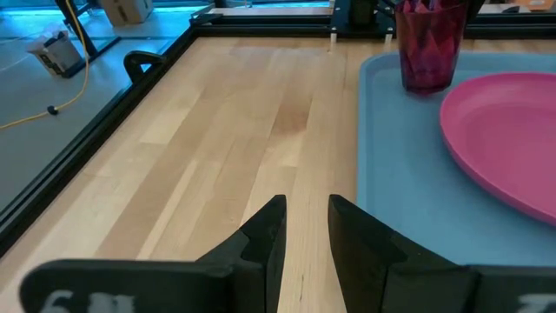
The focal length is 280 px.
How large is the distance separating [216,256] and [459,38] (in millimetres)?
420

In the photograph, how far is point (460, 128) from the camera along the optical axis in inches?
14.12

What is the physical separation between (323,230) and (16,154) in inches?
94.18

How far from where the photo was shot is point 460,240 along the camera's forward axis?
269 mm

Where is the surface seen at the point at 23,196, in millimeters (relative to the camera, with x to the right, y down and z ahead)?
(-301, 44, 325)

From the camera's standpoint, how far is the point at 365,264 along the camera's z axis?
0.068 metres

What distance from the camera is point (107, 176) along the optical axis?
0.366 m

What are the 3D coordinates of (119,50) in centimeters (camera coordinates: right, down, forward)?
(-164.6, -110.9, 284.6)

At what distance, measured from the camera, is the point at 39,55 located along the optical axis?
96.25 inches

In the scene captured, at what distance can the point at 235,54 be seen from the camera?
0.570 m

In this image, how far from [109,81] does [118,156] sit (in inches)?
98.35

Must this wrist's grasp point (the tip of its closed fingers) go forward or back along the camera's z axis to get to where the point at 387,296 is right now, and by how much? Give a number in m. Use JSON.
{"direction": "back", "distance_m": 0.052}

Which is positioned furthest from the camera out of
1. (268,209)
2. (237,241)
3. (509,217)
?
(509,217)

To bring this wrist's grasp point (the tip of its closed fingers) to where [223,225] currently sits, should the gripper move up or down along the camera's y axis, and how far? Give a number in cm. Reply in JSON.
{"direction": "down", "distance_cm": 5.2}

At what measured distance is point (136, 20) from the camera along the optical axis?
3.349 metres

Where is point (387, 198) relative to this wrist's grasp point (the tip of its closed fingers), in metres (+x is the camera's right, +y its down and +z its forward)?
(0.107, 0.024, 0.197)

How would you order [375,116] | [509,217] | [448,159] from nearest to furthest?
[509,217] → [448,159] → [375,116]

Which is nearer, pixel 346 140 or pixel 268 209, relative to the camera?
pixel 268 209

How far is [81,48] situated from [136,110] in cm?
315.7

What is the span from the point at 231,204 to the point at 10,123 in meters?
2.691

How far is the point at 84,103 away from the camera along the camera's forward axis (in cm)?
221.0

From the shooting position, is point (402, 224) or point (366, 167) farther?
point (366, 167)

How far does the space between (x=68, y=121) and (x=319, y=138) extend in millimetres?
2358

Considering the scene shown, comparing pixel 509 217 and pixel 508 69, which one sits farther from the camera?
pixel 508 69

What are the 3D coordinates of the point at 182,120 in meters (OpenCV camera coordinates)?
(-0.152, -0.060, 0.434)

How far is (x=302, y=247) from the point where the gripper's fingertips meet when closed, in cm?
18.1

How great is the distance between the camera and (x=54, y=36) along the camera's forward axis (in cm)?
252.7
